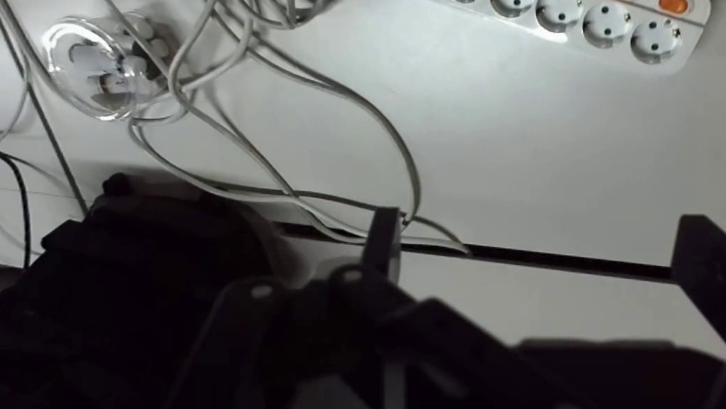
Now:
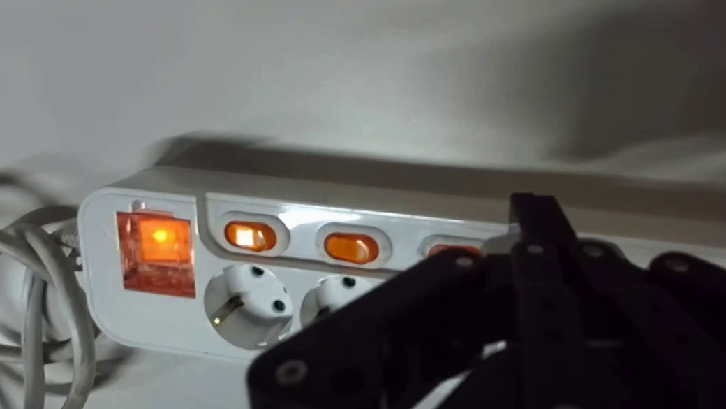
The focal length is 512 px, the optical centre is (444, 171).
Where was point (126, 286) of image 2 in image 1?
out of view
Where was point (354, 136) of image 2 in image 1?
out of view
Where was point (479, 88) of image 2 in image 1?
out of view
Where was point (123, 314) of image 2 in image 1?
out of view
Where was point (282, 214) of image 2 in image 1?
out of view
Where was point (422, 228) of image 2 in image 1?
out of view
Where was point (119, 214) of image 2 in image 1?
out of view
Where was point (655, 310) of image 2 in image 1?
on the gripper
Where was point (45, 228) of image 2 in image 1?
out of view
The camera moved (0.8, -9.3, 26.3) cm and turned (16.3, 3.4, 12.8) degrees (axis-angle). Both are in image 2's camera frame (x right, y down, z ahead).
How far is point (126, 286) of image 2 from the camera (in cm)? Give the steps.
In image 1: out of view, so can't triangulate
Depth by eye ≈ 21.7 cm
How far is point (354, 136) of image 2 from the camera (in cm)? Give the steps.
In image 1: out of view, so can't triangulate
Depth by eye ≈ 22.7 cm
